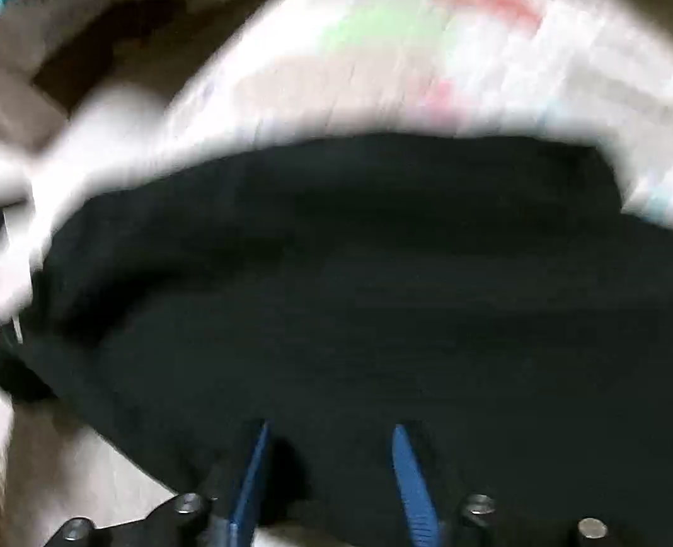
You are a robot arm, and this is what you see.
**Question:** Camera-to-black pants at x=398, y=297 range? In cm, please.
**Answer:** Around 14.3 cm

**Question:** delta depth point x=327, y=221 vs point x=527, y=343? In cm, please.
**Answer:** Around 2.4 cm

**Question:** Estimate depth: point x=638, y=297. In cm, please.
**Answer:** Around 12.9 cm

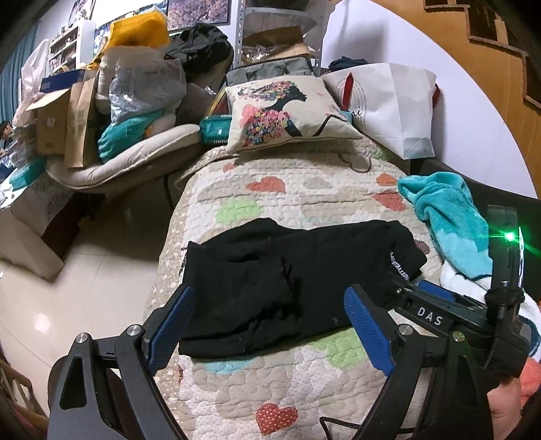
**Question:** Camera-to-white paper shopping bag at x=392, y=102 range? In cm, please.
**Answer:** Around 48.4 cm

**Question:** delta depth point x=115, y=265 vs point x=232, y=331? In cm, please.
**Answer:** Around 48.1 cm

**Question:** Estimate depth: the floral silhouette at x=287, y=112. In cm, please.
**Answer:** Around 50.2 cm

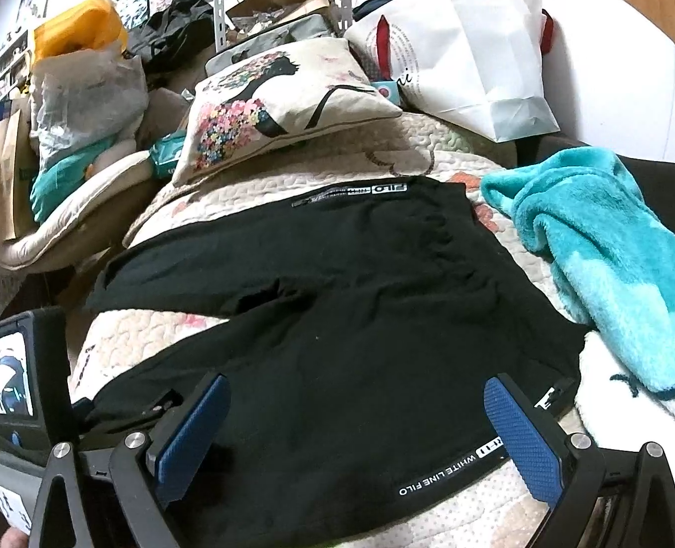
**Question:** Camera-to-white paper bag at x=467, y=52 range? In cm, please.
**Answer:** Around 39.1 cm

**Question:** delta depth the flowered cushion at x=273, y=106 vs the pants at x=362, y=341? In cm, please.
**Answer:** Around 18.3 cm

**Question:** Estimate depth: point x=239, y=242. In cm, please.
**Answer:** Around 36.5 cm

